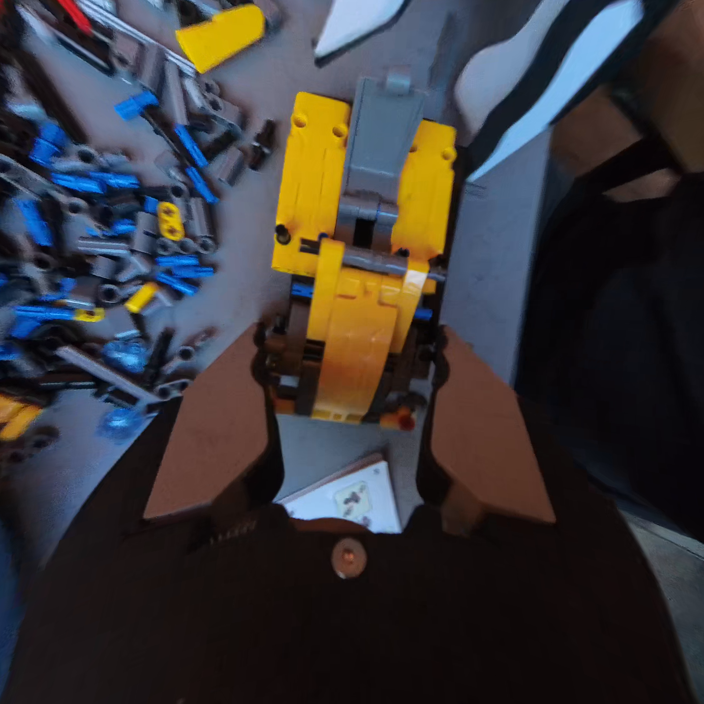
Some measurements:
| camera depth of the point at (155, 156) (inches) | 5.0 |
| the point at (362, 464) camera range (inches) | 7.3 |
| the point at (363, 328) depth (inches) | 4.4 |
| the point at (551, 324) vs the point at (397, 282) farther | point at (551, 324) |
